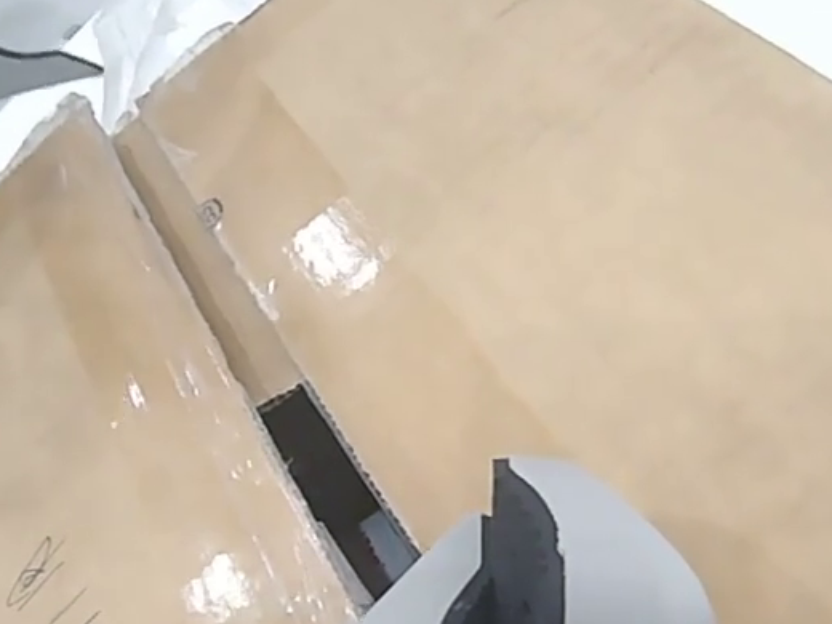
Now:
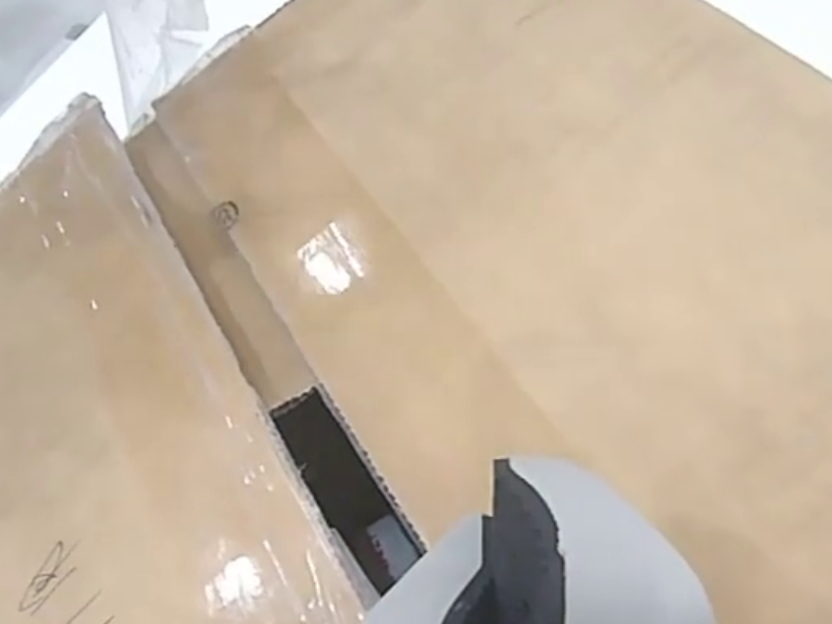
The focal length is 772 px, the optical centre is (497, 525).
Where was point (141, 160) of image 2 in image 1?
[128, 157]
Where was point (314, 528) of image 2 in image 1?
[301, 522]
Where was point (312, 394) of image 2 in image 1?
[298, 390]
